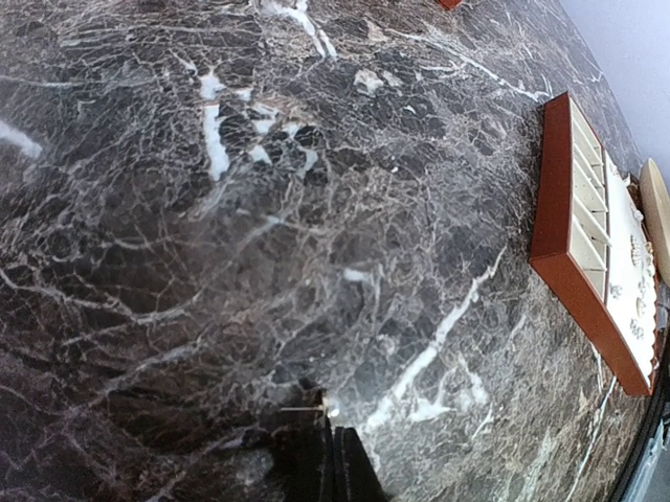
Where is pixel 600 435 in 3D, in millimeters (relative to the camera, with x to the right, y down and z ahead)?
(199, 133, 184)

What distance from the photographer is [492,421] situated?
0.431 ft

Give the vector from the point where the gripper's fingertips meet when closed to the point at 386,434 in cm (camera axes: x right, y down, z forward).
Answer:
(1.7, 0.6, 1.5)

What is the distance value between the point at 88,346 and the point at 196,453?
3.9 centimetres

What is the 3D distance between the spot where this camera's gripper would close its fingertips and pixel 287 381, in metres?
0.023

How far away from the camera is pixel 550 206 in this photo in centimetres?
17.1

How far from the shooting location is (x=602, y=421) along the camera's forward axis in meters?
0.189

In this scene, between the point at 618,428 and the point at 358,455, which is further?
the point at 618,428

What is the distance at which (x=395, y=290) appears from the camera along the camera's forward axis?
0.395 feet

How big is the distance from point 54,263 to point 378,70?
0.141m

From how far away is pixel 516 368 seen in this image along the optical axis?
145 mm

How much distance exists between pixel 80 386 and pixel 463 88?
0.209 m

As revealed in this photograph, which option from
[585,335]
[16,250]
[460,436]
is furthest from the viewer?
[585,335]

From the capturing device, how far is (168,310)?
86 millimetres

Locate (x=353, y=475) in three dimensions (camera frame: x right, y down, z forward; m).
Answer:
(0.006, 0.049, 0.069)

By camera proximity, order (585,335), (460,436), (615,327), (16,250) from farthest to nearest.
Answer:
(585,335) → (615,327) → (460,436) → (16,250)

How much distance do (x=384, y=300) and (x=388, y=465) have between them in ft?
0.187

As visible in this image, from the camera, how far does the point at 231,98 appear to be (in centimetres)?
10.7

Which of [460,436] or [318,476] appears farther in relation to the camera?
[460,436]

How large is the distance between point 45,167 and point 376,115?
0.118 metres

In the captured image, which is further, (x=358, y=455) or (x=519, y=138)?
(x=519, y=138)

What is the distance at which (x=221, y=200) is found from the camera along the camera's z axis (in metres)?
0.099

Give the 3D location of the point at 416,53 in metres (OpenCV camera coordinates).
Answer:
(0.046, -0.101, 0.160)

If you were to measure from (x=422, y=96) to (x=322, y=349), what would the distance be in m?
0.121

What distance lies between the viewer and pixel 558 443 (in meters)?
0.155

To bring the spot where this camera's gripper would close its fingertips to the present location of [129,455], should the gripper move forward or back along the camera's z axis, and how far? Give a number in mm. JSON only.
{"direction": "back", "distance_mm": 20}

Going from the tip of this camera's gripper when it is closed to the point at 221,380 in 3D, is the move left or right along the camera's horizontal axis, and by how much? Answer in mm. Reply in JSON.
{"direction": "left", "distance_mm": 30}
